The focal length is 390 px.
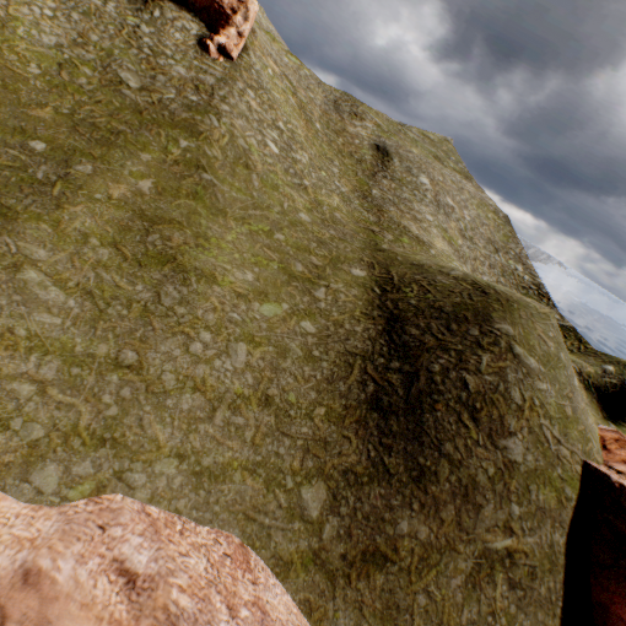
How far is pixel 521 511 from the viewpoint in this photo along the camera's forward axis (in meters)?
19.8

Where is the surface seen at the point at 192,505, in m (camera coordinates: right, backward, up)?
(-4.67, -15.87, -7.39)

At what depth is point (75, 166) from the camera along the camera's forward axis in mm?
21921

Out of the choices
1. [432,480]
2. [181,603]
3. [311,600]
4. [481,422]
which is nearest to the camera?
[181,603]

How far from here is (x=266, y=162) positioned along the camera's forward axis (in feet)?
106

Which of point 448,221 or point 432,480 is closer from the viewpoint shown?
point 432,480

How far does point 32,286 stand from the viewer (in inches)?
671

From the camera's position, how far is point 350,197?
130ft

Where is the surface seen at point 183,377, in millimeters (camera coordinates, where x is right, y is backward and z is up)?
(-5873, -18256, -2865)

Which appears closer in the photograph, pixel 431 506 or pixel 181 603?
pixel 181 603

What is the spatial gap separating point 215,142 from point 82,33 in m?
13.3

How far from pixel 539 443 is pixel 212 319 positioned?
18.7m

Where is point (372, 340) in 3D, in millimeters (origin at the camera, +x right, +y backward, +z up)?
(3570, -23360, -1550)

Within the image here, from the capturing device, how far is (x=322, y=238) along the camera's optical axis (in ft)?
99.6

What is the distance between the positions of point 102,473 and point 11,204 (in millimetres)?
13606

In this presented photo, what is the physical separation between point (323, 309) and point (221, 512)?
12.4 m

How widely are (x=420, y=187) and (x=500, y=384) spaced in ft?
109

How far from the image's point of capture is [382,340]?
77.0ft

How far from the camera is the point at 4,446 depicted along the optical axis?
45.3 feet

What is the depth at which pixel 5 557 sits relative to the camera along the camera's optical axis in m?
11.9

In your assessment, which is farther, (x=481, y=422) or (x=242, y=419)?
(x=481, y=422)

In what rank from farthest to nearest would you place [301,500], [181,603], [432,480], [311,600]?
[432,480]
[301,500]
[311,600]
[181,603]

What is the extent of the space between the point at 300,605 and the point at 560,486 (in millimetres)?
14940
